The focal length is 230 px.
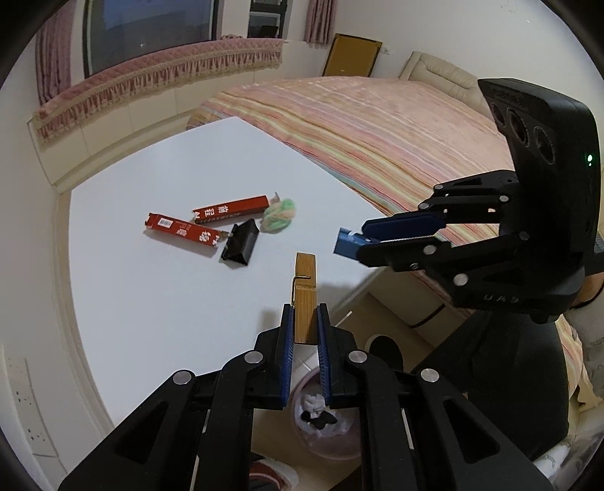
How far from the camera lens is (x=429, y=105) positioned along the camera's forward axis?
1.07 meters

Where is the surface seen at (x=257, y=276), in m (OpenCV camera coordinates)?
(-0.040, 0.017, 0.195)

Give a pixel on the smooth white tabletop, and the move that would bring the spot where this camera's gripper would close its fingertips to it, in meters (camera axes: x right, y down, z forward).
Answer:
[150,295], offset (-0.133, -0.001, 0.036)

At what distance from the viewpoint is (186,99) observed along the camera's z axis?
119.2cm

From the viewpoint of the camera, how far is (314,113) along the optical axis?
630mm

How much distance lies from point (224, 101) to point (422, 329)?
1024mm

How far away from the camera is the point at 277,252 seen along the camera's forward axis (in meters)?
0.21

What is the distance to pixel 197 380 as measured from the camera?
66 mm

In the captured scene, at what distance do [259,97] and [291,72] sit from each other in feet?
7.12

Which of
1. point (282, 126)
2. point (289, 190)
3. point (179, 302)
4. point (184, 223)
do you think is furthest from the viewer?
point (282, 126)

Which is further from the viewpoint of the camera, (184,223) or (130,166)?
(130,166)

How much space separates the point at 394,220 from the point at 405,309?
506mm

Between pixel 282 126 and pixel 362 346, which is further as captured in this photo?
pixel 362 346

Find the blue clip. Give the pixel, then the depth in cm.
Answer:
[345,243], 15.3 cm

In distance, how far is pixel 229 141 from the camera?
1.057 feet

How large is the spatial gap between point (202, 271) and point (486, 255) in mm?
206

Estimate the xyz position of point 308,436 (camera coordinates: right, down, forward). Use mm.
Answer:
(9, 443, 445)

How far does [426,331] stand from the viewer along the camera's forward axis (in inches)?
21.99

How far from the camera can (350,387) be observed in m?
0.07
